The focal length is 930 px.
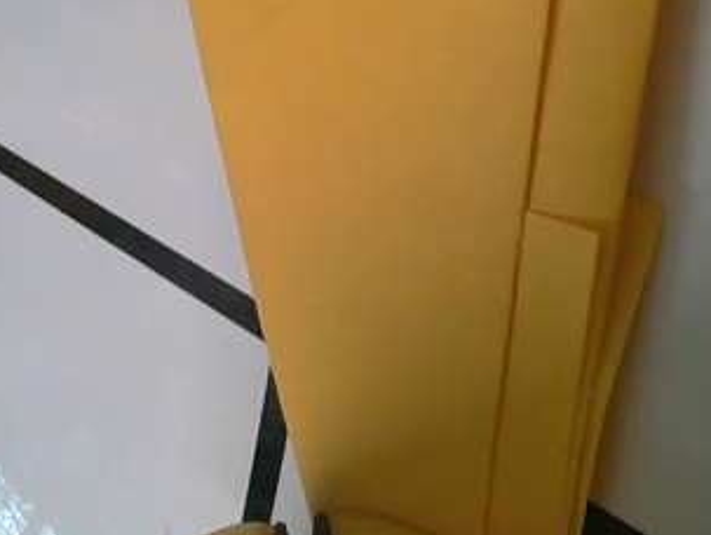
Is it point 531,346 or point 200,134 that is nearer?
point 531,346

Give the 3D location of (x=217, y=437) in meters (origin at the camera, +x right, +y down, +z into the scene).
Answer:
(-0.016, 0.020, 0.107)

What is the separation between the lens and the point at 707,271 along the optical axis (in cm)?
6.8

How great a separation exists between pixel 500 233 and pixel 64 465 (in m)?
0.083

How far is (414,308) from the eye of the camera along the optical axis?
7.9 centimetres

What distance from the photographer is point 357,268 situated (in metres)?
0.082

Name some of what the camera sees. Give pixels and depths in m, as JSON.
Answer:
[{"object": "paper", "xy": [404, 76], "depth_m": 0.074}]

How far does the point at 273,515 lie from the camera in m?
0.103

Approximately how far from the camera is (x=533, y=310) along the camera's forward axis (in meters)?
0.073

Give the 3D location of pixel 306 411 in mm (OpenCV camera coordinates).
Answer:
(-5, 14, 91)

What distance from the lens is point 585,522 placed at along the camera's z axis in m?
0.079

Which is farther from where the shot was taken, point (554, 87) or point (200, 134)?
point (200, 134)

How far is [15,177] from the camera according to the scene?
121mm

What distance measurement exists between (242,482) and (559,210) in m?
0.054

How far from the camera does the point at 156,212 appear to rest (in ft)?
0.343

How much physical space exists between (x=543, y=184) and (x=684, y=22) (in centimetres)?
1.5

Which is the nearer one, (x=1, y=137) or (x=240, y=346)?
(x=240, y=346)
